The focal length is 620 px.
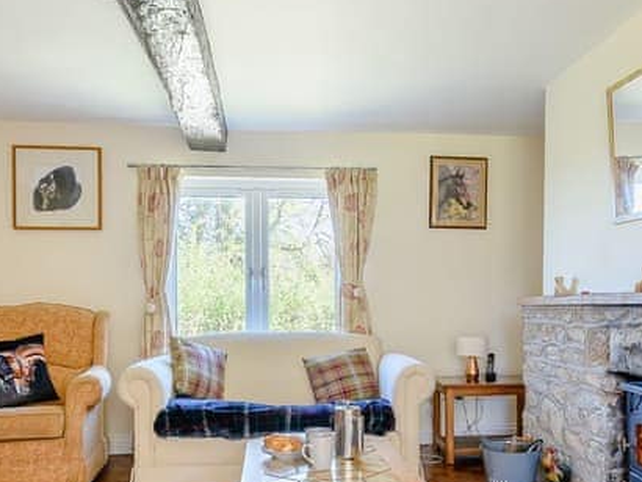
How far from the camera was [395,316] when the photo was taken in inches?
183

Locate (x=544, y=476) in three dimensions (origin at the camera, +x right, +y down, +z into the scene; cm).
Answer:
(116, 123, 321)

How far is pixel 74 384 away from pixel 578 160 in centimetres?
298

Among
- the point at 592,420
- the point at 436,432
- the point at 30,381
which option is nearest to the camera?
the point at 592,420

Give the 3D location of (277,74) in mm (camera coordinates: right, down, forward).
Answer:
(-242, -905, 3437)

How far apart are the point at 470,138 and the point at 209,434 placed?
2.95 m

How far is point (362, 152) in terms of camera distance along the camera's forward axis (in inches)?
185

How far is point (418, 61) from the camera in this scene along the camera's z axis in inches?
130

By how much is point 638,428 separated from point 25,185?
4.01 metres

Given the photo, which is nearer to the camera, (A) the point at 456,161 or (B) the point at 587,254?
(B) the point at 587,254

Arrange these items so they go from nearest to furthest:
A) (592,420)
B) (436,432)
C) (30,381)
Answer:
(592,420) < (30,381) < (436,432)

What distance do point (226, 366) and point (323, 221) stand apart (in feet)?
4.44

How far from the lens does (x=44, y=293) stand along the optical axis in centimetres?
430

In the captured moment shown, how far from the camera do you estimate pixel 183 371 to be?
3.74m

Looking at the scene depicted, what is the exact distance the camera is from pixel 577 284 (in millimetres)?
3319

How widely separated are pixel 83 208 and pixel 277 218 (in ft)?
4.60

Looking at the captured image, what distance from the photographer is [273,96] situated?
380 centimetres

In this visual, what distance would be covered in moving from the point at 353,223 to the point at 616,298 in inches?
87.5

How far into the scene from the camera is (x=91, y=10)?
263 cm

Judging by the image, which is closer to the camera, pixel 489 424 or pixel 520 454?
pixel 520 454

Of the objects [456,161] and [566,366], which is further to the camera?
[456,161]

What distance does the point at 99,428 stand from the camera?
3.81 metres

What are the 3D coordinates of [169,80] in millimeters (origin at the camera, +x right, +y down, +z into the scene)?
(-742, -775, 3034)
